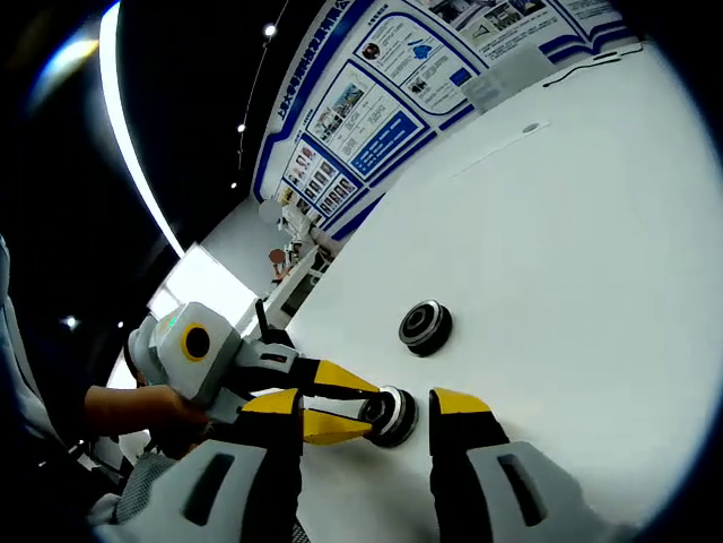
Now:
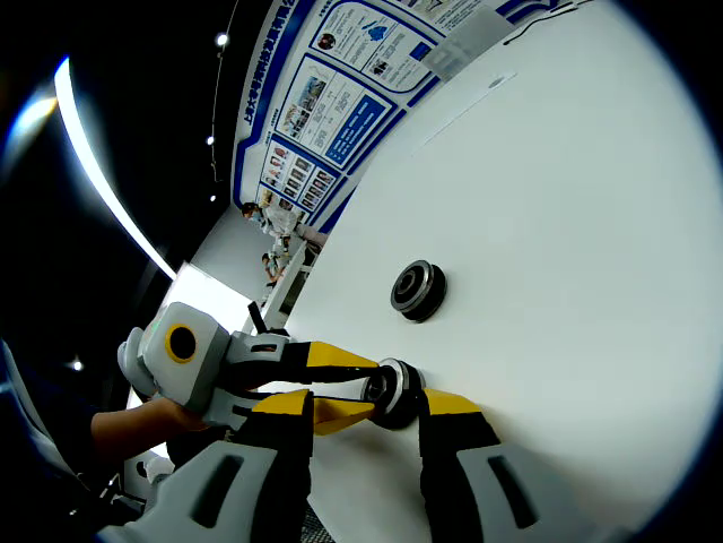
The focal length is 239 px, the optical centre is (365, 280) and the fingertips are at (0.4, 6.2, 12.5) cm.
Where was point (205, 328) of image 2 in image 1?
[220, 331]
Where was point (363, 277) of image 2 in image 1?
[373, 301]
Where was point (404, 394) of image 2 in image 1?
[400, 419]
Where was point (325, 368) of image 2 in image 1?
[331, 386]
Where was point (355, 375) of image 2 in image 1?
[356, 395]
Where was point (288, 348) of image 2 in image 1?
[298, 362]
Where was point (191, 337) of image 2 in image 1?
[206, 338]
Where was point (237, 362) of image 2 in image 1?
[246, 366]
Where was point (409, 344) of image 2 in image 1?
[411, 375]
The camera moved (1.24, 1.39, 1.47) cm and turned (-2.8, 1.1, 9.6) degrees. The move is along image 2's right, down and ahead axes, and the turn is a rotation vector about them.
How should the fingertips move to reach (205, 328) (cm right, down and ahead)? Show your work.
Same point in image 1: (220, 331)
Lens distortion: too large to triangulate
Depth by eye: about 14.4 cm
Right of the camera: about -11.8 cm
Down from the camera: about 3.5 cm
Offset = (right, down, depth) - fingertips = (-11.8, 3.5, 14.4) - (0.4, 6.2, 12.5) = (-12.2, -2.7, 1.9) cm
Between the fingers? no
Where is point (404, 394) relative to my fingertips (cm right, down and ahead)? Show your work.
Same point in image 1: (400, 419)
Lens distortion: too large to triangulate
Depth by eye: about 11.6 cm
Right of the camera: about 2.1 cm
Down from the camera: about 6.1 cm
Offset = (right, down, depth) - fingertips = (2.1, 6.1, 11.6) - (0.4, 6.2, 12.5) = (1.7, -0.1, -0.9) cm
Between the fingers? yes
